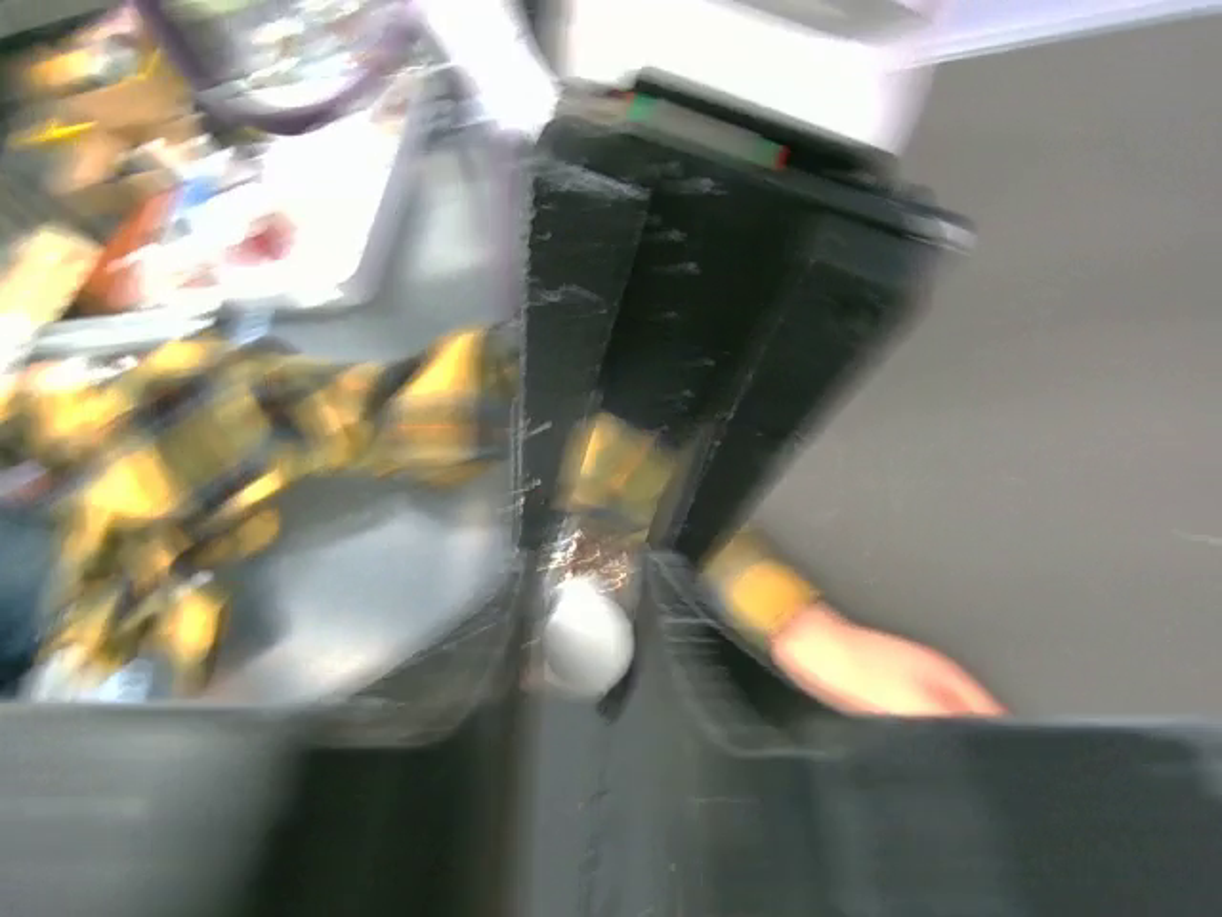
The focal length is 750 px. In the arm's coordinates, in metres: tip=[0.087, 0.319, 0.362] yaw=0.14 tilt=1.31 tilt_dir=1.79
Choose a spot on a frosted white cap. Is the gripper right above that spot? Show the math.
Frosted white cap: at (587, 629)
Spot straight below the gripper: (765, 727)
Offset right in the picture ≈ 0.002 m
Offset up in the picture ≈ -0.014 m (measured in the arm's xy plane; from this camera angle, the point appears above the landing spot)
Picture right, in the arm's axes = (cos(yaw), sin(yaw)) = (cos(0.14), sin(0.14)) = (0.990, 0.140)
Picture up, in the arm's axes = (-sin(yaw), cos(yaw)) = (-0.140, 0.990)
Move = offset right · picture right + offset up · picture up = 0.002 · (0.990, 0.140) + (-0.014) · (-0.140, 0.990) = (0.004, -0.014) m
Goal = tip + move = (0.087, 0.319) + (0.004, -0.014) = (0.091, 0.305) m
Length of the move = √(0.004² + (-0.014)²) = 0.015 m
Lined up (within 0.02 m)? 0.015 < 0.02, so yes
